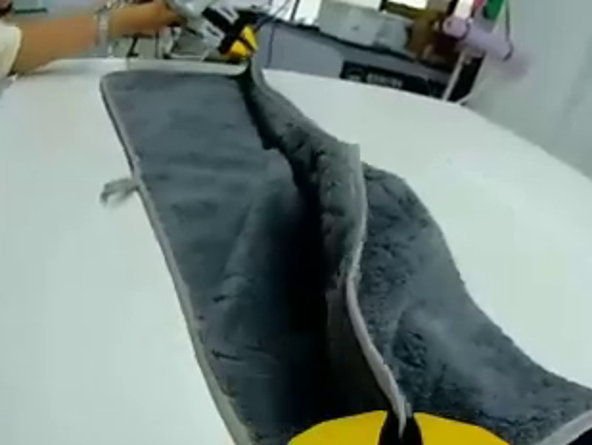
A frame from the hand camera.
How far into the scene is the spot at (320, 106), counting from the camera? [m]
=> The depth is 0.656 m.
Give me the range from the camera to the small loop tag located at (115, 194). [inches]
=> It's 11.3 in away.
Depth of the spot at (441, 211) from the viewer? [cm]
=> About 39.0 cm from the camera.
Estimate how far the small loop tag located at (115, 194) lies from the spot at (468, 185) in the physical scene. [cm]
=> approx 41.3 cm
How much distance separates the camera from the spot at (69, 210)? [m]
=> Roughly 0.257 m.
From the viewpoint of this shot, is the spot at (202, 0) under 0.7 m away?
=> yes
